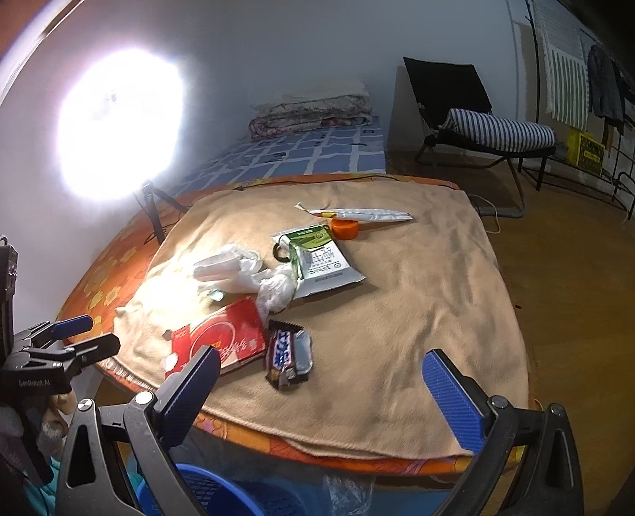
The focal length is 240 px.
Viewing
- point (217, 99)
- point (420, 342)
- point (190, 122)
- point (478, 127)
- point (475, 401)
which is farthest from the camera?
point (217, 99)

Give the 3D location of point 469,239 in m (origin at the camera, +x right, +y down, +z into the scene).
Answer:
(0.260, -0.063, 0.363)

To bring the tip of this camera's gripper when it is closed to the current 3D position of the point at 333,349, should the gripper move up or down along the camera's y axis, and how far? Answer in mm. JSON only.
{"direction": "down", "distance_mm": 46}

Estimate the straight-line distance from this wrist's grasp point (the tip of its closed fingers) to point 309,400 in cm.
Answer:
14.0

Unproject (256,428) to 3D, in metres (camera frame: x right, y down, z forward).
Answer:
(-0.067, 0.163, 0.219)

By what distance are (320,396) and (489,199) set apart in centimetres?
130.7

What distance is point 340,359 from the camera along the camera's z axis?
259 mm

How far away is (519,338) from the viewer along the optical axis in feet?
0.737

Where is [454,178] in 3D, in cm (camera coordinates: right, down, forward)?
(80.9, -59.0, 122.2)

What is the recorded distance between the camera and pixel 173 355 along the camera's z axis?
285 mm

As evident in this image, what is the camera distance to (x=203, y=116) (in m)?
1.076

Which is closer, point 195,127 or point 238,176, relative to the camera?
point 238,176

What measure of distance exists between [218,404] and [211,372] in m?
0.191

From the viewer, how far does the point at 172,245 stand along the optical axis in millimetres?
472

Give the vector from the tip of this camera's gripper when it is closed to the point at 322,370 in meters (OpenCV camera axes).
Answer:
(0.003, 0.066, 0.125)

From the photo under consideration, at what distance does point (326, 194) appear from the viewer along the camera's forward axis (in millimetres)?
522

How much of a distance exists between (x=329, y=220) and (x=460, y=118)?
741 mm

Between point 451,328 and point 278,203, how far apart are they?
1.417 ft

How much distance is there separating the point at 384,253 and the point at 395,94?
1.655 metres

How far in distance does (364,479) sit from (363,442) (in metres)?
0.306

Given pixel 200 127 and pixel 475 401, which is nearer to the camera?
pixel 475 401

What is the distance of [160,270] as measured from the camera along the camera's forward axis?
43.5 cm

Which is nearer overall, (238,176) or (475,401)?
(475,401)

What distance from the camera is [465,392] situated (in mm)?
72

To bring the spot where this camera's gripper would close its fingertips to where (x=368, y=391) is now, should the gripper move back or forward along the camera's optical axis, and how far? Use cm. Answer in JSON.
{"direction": "forward", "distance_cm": 10.1}

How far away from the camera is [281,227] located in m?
0.457

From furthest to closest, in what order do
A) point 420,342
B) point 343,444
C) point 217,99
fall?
point 217,99, point 420,342, point 343,444
